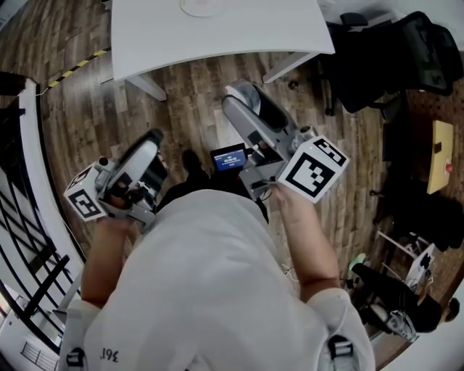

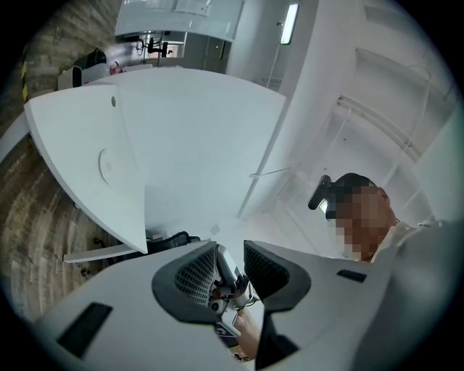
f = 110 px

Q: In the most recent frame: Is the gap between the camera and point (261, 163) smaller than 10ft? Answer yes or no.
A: Yes.
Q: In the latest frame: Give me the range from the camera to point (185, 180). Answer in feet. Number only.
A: 3.6
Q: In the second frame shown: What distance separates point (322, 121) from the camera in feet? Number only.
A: 4.7
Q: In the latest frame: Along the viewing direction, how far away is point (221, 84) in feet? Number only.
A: 2.1
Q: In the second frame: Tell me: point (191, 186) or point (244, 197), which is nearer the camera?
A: point (191, 186)
